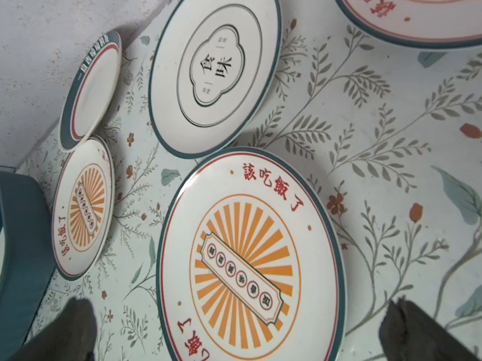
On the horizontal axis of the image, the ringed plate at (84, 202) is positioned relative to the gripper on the left.
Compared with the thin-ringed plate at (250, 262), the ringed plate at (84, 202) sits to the left in the photo.
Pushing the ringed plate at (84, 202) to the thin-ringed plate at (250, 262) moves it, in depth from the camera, closer
